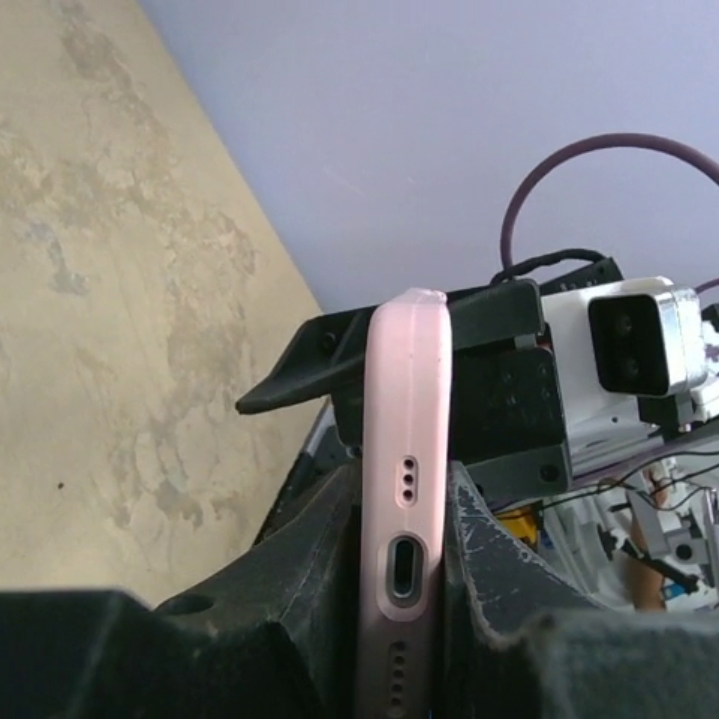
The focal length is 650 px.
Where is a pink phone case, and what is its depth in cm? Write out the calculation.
Pixel: (408, 340)
Opposite edges: (363, 502), (444, 506)
Size in the image = √((444 - 363)² + (506 - 502)²) = 81 px
True size ≈ 1.1 cm
Depth = focal length × true size / size in the image = 650 × 1.1 / 81 = 8.8 cm
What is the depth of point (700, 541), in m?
0.918
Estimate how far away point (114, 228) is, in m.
0.514
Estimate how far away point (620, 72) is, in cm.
69.7
